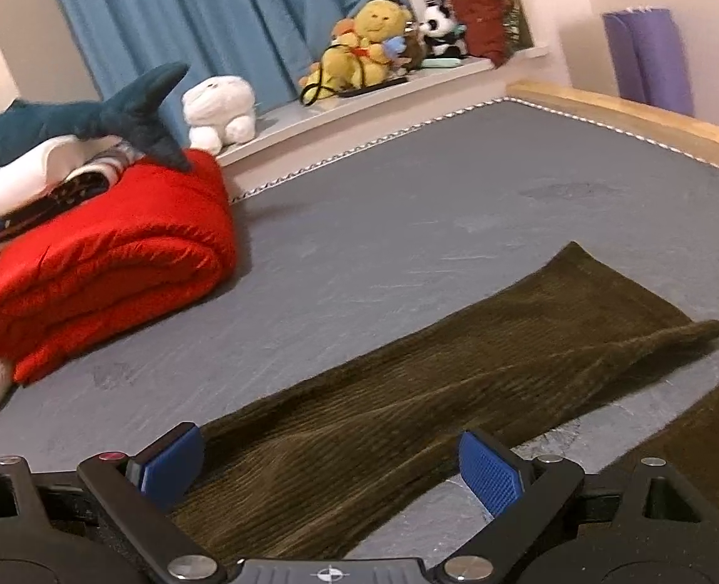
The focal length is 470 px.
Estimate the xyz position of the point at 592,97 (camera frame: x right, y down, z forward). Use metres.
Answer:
(0.569, -0.480, 0.978)

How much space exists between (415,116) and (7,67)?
129.4 cm

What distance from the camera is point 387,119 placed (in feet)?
4.38

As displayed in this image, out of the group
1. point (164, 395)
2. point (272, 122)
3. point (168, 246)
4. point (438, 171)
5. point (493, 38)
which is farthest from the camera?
point (272, 122)

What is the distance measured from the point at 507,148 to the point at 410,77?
517 mm

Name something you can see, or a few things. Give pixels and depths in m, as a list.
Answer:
- grey mattress (399, 228): 0.821 m
- plush shark (24, 134): 0.848 m

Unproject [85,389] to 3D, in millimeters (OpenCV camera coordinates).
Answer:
(-506, 174, 751)

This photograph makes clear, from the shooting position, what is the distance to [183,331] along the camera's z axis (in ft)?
2.59

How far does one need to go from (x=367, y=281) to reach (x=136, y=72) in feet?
5.50

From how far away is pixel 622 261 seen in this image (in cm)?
52.2

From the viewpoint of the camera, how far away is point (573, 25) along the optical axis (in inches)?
48.95

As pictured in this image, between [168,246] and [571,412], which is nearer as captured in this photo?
[571,412]

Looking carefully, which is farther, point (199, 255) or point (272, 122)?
point (272, 122)

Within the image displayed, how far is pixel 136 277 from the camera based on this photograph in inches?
32.01

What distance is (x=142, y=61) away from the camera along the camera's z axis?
169.3 cm

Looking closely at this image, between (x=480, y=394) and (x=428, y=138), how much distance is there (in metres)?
0.96

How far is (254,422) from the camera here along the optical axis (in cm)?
47.8

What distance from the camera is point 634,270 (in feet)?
1.65
